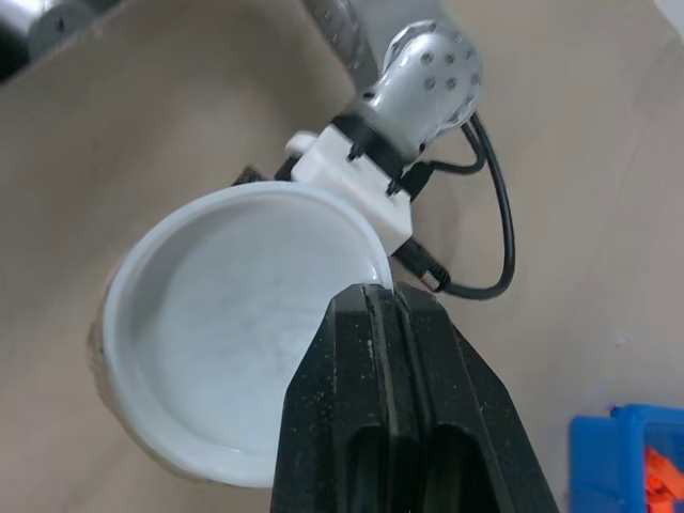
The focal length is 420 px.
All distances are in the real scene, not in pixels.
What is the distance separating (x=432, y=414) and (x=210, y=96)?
9.64 inches

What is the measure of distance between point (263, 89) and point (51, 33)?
11.5 centimetres

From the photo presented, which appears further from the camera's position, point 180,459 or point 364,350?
point 180,459

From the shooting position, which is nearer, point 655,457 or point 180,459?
point 180,459

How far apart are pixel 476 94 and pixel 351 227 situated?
0.513ft

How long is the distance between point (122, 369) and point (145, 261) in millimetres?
24

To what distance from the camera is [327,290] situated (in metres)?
0.104

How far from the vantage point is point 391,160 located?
0.197 metres

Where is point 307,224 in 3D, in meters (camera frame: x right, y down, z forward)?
(-0.009, -0.008, 0.100)

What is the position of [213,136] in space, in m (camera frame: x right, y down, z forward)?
(-0.078, -0.071, 0.247)

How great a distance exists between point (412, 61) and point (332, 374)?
0.178 m

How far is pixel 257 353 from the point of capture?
102 mm

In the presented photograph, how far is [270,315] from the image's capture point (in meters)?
0.103

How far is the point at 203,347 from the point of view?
0.325 feet

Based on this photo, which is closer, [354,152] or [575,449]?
[354,152]

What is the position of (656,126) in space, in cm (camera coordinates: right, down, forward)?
(32.1, -13.4, 42.8)

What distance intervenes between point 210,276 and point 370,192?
0.069m

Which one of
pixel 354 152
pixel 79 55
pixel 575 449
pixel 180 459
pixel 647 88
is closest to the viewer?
pixel 180 459

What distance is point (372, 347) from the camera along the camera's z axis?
0.067 metres

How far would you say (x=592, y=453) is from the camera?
0.950 ft

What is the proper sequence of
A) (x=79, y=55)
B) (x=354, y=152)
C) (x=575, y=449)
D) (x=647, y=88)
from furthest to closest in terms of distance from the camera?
(x=647, y=88), (x=575, y=449), (x=79, y=55), (x=354, y=152)

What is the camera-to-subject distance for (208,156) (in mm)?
244

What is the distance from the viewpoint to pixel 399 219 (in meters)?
0.152
